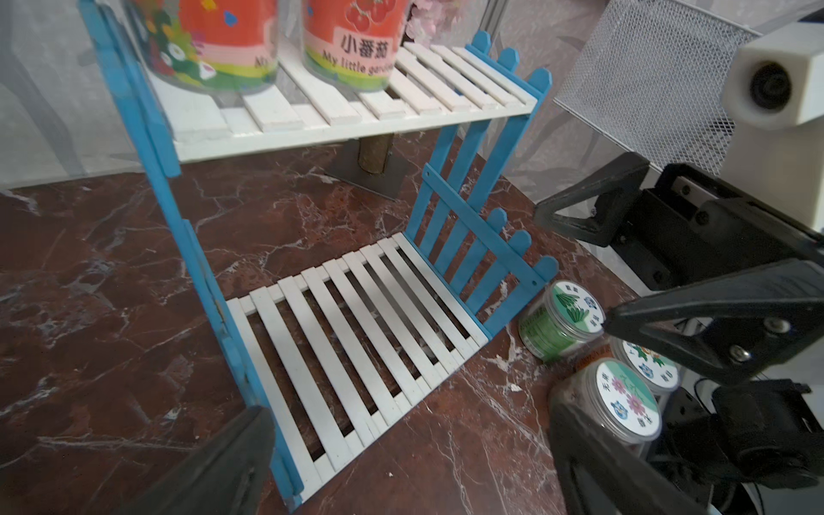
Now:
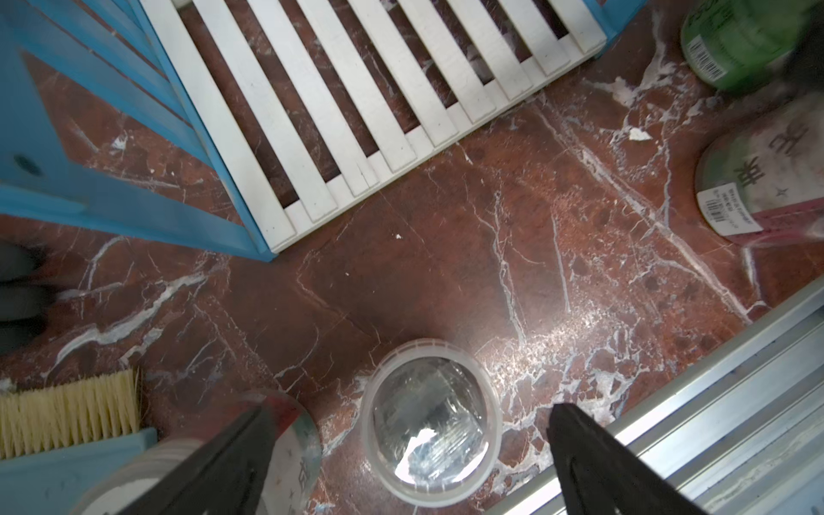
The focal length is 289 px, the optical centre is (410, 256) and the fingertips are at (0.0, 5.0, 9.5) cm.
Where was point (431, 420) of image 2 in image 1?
out of view
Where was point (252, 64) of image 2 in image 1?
[295, 351]
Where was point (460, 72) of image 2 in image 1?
[420, 357]
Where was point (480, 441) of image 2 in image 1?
out of view
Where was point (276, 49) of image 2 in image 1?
[308, 339]
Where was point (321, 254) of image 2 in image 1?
[334, 499]
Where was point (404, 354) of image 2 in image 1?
out of view
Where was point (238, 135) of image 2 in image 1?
[282, 401]
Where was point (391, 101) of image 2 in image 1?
[380, 373]
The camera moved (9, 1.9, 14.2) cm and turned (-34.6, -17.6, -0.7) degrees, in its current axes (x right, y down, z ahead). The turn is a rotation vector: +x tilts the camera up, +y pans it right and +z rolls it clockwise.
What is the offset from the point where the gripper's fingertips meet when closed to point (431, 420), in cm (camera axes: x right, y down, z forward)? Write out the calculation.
Match in image 1: out of view, so can't triangulate
Depth by eye ≈ 14.0 cm
Right of the camera ≈ 1.0 cm
Down from the camera ≈ 7.4 cm
From the fingertips = (right, down, depth) - fingertips = (1.0, 7.4, 14.0) - (0.0, 5.0, 9.5) = (1.0, 2.4, 4.5) cm
Between the fingers? no
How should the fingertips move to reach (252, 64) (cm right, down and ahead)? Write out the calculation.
Match in image 1: (295, 351)
Lens distortion: small
With the camera's turn undone = (295, 351) rotated by (34.6, 17.6, 0.7) degrees = (392, 168)
Shift in x = 392 - 252 = 140 px
Pixels from centre = 392 - 410 = -18 px
Depth = (focal length * move right - pixels from centre * move ahead) / shift = (289 * 9 - (-18) * 14.2) / 140 = (2601 - (-255.6)) / 140 = 2856.6 / 140 = 20.4 cm
Right of the camera ≈ -11.1 cm
Down from the camera ≈ -12.7 cm
From the fingertips = (right, down, depth) - fingertips = (-11.1, -12.7, 20.4) - (0.0, 5.0, 9.5) = (-11.1, -17.7, 10.9) cm
Between the fingers? no
